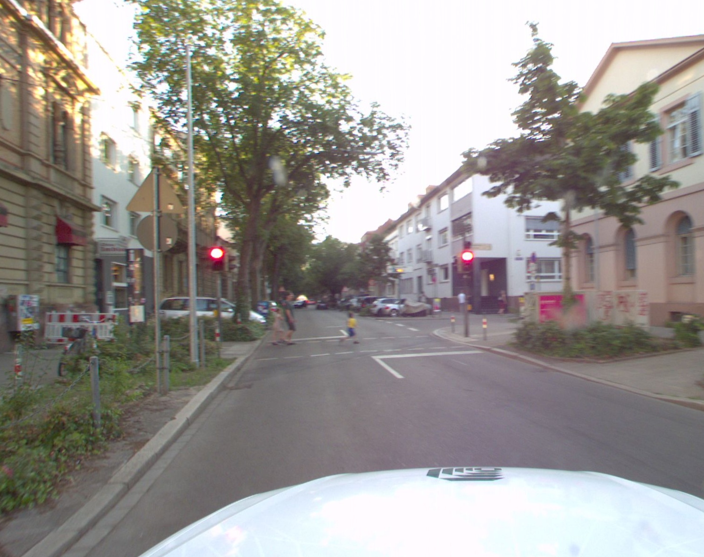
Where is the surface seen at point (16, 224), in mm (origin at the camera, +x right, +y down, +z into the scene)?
(-9530, -1541, 16389)

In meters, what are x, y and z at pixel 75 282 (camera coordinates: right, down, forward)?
(-9.80, 0.21, 19.91)

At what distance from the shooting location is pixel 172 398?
307 inches

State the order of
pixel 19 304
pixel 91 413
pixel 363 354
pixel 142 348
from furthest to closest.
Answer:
pixel 19 304 → pixel 363 354 → pixel 142 348 → pixel 91 413

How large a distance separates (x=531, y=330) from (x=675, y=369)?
13.6 feet

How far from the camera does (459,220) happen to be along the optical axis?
3521 cm

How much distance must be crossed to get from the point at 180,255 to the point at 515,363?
1202 inches

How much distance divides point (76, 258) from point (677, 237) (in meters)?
22.1

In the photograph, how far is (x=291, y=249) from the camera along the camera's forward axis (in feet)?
148

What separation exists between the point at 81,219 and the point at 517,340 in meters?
17.4

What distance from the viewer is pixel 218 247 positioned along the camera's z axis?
1587 cm

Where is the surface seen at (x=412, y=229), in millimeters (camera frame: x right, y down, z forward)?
(7154, -5366, 50979)

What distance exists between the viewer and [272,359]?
13197 millimetres

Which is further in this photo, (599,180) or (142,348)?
(142,348)

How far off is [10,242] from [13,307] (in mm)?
1938

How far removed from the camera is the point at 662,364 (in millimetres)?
8138

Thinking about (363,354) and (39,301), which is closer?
(363,354)

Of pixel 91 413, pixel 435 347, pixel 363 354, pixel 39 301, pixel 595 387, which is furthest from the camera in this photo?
pixel 39 301

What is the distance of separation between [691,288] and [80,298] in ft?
73.4

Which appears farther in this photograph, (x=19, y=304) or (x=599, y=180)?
(x=19, y=304)

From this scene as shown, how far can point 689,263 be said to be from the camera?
43.8 ft

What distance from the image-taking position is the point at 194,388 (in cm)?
869

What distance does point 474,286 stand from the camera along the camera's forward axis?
121 ft
